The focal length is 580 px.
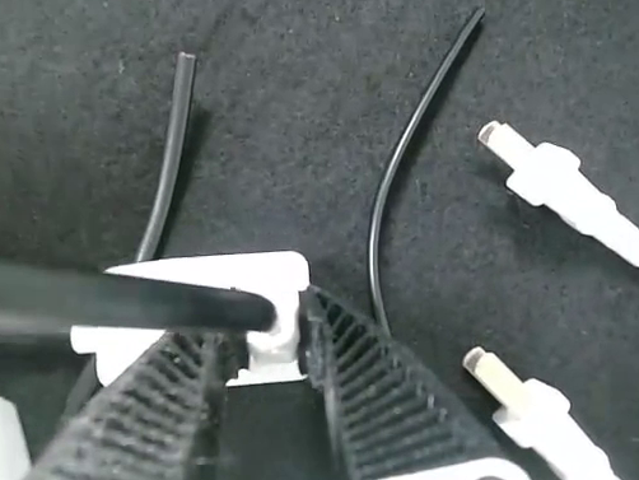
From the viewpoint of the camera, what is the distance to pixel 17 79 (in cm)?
15.9

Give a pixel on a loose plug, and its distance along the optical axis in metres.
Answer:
(564,190), 0.136 metres

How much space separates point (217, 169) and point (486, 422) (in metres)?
0.094

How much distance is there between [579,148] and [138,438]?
131 mm

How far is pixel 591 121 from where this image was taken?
0.157 m

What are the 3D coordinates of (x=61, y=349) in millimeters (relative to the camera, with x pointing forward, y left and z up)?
(147, 65, -28)

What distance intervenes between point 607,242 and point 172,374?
10.9cm

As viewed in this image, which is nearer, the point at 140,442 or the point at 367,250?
the point at 140,442

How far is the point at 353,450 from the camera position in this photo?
8.7 cm

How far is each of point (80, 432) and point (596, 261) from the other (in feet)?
0.416

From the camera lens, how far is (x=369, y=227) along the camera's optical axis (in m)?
0.150

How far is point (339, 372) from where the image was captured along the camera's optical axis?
0.345ft

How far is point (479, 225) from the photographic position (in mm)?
152

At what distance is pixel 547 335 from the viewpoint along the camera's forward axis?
0.484 ft

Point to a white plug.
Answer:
(214,280)

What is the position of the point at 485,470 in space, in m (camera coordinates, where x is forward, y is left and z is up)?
(0.080, -0.023, -0.032)

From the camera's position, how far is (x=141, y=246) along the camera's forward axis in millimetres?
149

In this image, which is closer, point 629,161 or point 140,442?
point 140,442
